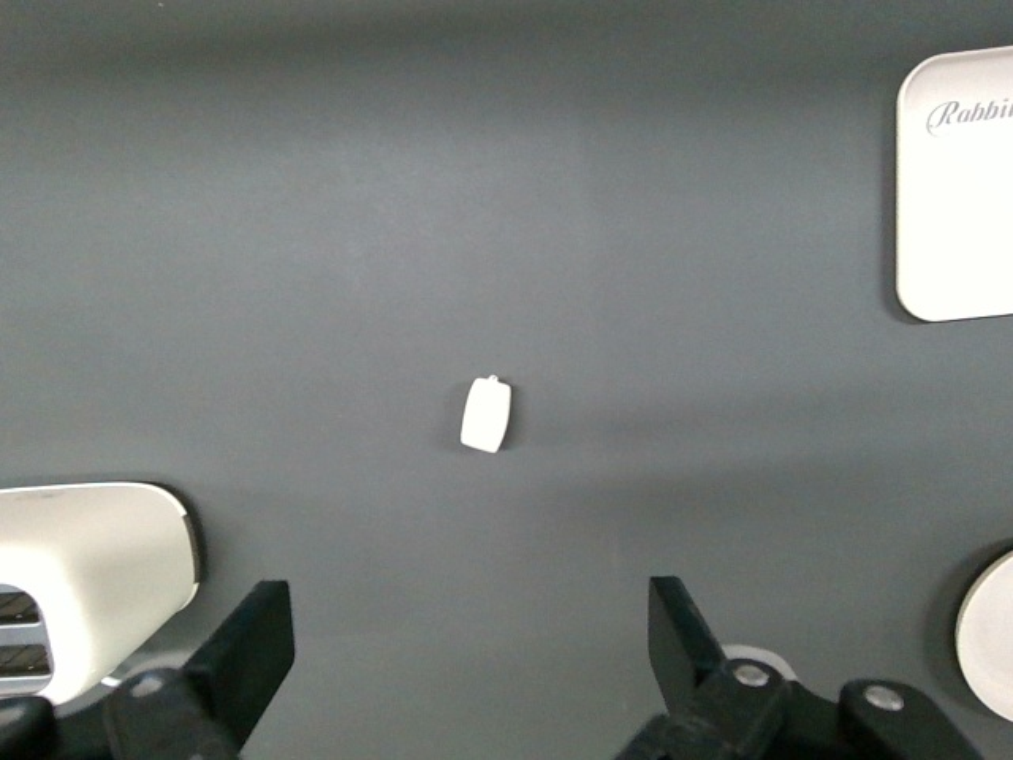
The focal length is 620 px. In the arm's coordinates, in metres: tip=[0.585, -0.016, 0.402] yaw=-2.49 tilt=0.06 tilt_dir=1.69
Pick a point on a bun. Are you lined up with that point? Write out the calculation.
Bun: at (488, 415)
Going straight down, the gripper lands at: (512, 394)
Error right in the image ≈ -0.023 m
Error up in the image ≈ -0.017 m
Image right, in the arm's axes = (cos(yaw), sin(yaw)) = (cos(-2.49), sin(-2.49)) = (-0.795, -0.606)
Image up, in the arm's axes = (-sin(yaw), cos(yaw)) = (0.606, -0.795)
Move = error right × image right + error up × image up = -0.023 × (-0.795, -0.606) + (-0.017) × (0.606, -0.795) = (0.008, 0.027) m
New position = tip + move = (0.585, -0.016) + (0.008, 0.027) = (0.593, 0.011) m
Distance to move = √(0.008² + 0.027²) = 0.028 m
Lined up (within 0.02 m)? 0.028 ≥ 0.02, so no
